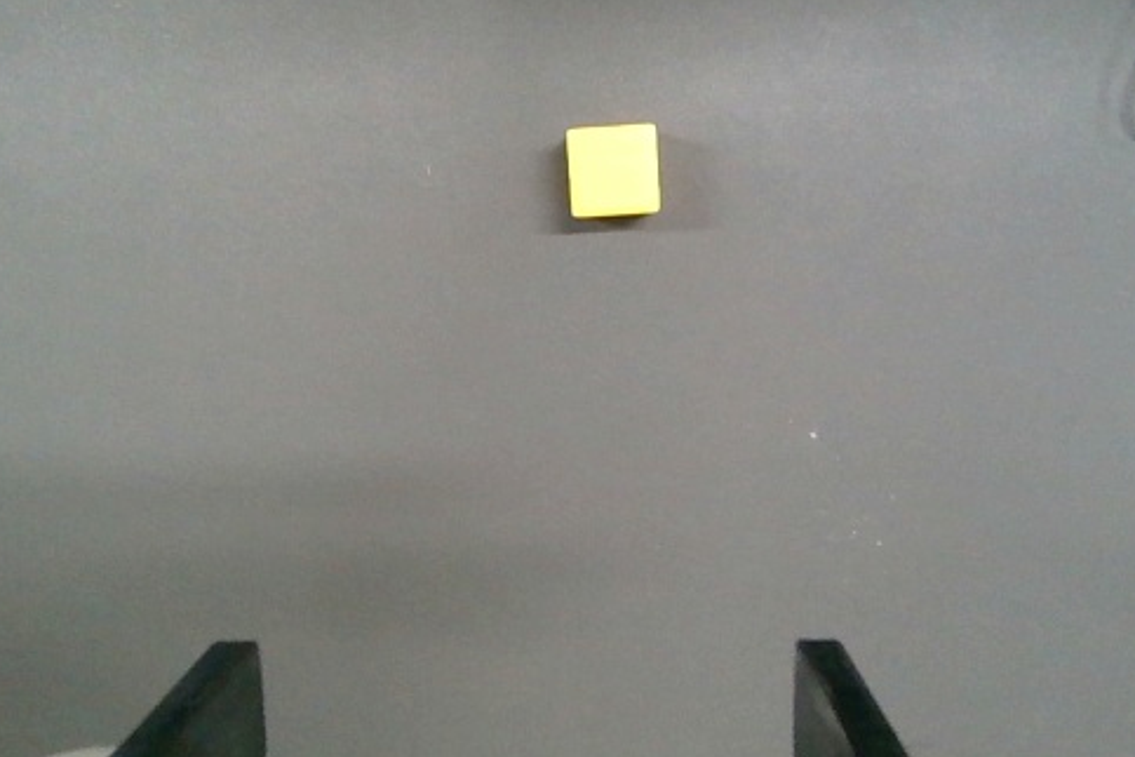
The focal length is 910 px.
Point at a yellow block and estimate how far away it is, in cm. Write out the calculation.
Position in the image: (614, 158)
Edge pixels: (611, 125), (616, 215)
Size in pixels = √((616 - 611)² + (215 - 125)²) = 90 px
Physical size ≈ 5.0 cm
Depth = focal length · physical size / size in pixels = 910 · 5.0 / 90 = 50.6 cm
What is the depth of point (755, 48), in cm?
54.6
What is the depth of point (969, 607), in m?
0.600
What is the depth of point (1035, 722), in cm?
61.2
